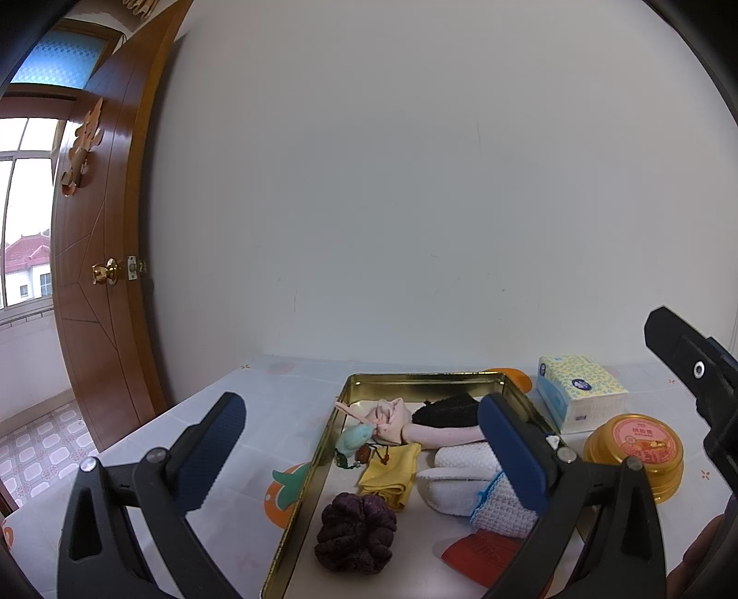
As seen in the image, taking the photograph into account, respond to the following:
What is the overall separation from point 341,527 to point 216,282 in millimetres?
549

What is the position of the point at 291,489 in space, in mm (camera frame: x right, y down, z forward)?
(-57, 142, 196)

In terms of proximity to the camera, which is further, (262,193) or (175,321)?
(175,321)

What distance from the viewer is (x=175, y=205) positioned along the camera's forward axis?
21.51 inches

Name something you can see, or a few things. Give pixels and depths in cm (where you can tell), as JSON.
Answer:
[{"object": "pink cloth", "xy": [392, 417]}, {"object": "gold metal tray", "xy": [418, 378], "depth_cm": 32.4}, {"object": "wooden door", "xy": [97, 277]}, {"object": "dark purple scrunchie", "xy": [356, 532], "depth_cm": 11.9}, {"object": "teal charm", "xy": [353, 438], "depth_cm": 22.4}, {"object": "yellow cloth", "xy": [390, 475], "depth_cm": 18.4}]

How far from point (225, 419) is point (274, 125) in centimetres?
55.6

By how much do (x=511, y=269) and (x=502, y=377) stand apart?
0.620ft

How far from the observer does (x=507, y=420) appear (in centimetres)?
7.8

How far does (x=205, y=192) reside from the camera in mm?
515

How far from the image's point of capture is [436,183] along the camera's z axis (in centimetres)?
39.6

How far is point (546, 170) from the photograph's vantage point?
0.337 meters

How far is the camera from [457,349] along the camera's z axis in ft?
1.460

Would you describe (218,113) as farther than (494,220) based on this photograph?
Yes

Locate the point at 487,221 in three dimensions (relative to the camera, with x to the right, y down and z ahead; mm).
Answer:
(196, -145, 388)

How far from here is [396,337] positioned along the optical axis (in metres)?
0.468

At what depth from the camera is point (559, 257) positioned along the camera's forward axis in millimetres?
365

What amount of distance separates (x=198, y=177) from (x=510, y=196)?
25.02 inches

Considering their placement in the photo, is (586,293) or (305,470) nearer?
(305,470)
